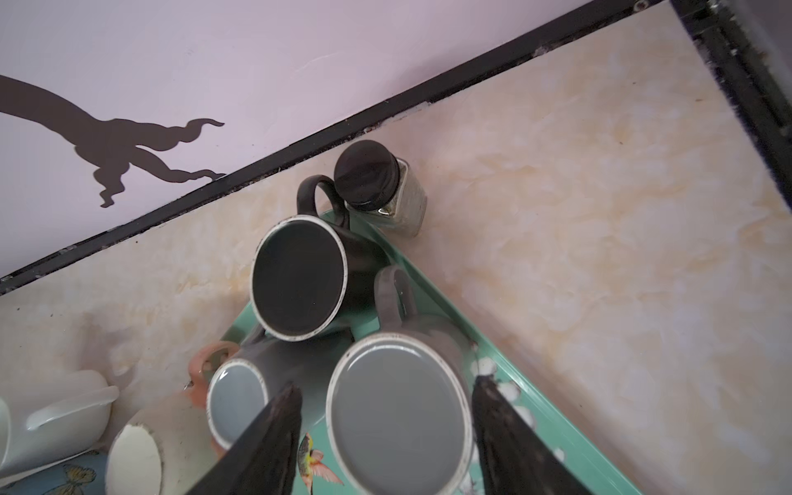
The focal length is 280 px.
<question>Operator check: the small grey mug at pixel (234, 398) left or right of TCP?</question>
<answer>Left</answer>
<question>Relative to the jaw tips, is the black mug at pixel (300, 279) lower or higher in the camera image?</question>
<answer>Higher</answer>
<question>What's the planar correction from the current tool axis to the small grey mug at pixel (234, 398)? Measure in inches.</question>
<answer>3.9 in to the left, 3.4 in down</answer>
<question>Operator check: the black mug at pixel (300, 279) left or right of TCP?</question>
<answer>Left</answer>
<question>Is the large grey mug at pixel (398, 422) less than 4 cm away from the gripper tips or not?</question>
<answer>Nope</answer>
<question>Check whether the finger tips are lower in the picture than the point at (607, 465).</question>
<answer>Nope</answer>
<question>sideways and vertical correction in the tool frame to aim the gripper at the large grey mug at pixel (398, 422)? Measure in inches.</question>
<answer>0.3 in to the right, 2.0 in down</answer>
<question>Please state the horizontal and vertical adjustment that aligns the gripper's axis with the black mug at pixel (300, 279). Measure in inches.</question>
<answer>2.2 in to the left, 0.9 in down</answer>
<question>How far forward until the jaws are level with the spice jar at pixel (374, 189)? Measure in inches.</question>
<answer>Around 4.1 in</answer>
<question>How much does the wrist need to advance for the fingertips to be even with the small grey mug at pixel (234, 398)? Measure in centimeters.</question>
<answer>Around 5.9 cm</answer>
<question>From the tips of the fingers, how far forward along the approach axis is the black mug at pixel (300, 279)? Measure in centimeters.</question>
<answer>Around 9.6 cm</answer>
